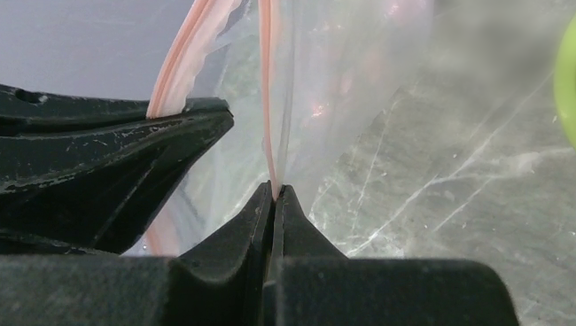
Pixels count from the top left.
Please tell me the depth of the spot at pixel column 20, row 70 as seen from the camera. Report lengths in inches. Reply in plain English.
17.8in or so.

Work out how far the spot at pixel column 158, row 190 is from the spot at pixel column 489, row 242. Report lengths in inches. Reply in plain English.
That's roughly 8.5in.

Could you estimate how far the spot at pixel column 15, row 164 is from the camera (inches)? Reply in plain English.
That's 4.3in.

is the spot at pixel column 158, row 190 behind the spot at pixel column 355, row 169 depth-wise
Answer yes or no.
No

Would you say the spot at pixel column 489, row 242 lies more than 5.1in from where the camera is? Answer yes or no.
Yes

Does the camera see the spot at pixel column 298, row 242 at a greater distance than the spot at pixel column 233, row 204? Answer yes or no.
No

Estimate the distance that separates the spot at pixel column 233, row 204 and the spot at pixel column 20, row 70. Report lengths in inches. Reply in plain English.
Approximately 11.9in.

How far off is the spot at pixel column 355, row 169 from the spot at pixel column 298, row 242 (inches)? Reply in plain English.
roughly 10.6in

